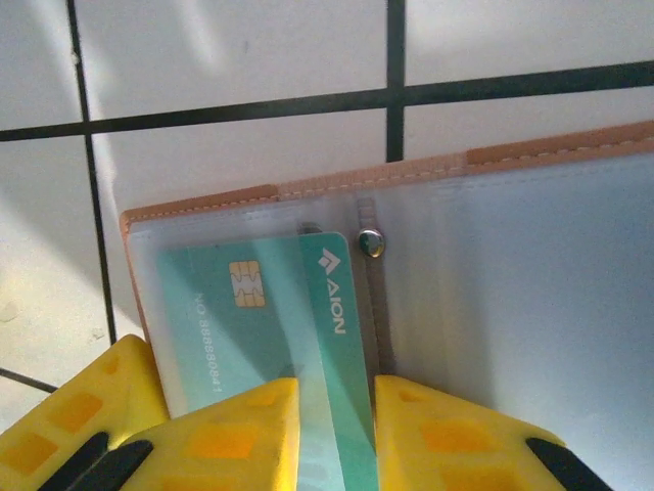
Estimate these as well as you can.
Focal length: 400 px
The surface at [441, 78] sits 7.9cm from the camera.
Of the surface at [277, 474] and the surface at [489, 370], the more distant from the viewpoint is the surface at [489, 370].
From the lens, the teal chip card @ [235, 307] is about 9.3cm away.
The camera sees the surface at [582, 231] at a depth of 7.2cm.
The camera's distance to the surface at [289, 147] is greater than its distance to the surface at [288, 413] by 2.2cm.
